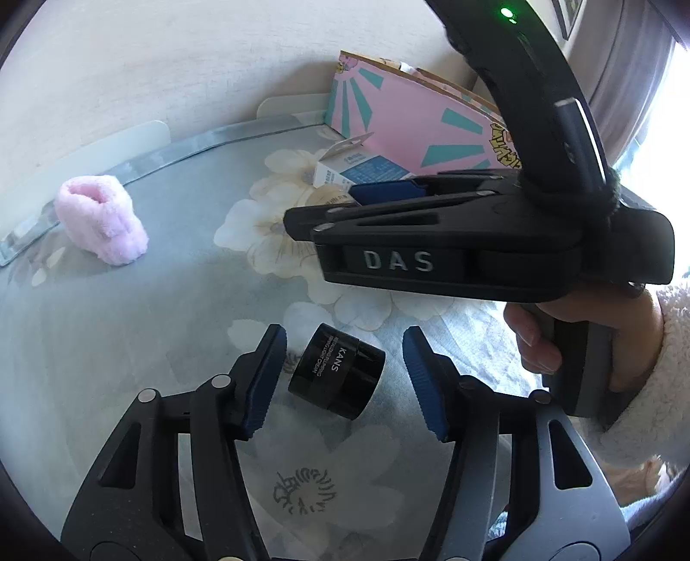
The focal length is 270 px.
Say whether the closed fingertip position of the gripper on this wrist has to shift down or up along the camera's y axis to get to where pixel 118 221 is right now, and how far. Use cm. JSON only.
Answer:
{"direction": "up", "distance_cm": 6.7}

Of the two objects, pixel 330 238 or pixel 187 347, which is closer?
pixel 330 238

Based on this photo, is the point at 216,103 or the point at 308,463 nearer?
the point at 308,463

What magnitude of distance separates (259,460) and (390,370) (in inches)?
3.57

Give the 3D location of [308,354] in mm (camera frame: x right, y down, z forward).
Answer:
(-15, 36, 114)

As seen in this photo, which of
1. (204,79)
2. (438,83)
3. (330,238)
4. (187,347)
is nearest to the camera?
(330,238)

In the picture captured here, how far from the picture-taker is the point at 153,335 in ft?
0.400

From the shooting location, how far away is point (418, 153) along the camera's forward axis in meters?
0.236

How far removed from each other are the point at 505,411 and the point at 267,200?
208 mm

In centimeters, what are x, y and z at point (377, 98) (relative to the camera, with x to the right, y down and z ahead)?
(3.7, -19.1, 24.1)

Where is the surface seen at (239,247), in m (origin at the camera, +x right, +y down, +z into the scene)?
(-0.071, -0.019, 0.172)

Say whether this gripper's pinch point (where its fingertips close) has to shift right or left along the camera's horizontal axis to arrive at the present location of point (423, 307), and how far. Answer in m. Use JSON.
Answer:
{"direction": "right", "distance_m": 0.058}

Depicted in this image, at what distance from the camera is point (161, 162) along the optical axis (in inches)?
7.85

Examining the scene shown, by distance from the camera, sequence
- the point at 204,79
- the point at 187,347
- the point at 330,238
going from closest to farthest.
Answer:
1. the point at 330,238
2. the point at 187,347
3. the point at 204,79

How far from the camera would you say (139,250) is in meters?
0.139

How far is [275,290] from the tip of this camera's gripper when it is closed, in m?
0.057

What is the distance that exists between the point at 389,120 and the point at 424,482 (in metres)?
0.309

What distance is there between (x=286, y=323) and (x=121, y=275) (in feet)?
0.400

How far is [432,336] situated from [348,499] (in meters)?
0.117

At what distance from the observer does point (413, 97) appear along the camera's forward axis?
21.0cm

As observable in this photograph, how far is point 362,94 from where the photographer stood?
252 mm

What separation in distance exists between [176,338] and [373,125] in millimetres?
275

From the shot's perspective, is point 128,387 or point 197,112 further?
point 197,112

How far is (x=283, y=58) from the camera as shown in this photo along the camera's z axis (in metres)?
0.219

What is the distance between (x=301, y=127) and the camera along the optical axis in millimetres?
304

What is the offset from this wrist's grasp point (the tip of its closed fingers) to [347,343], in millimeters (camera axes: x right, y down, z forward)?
(2, -3, -10)

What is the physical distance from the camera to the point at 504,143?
17.4cm
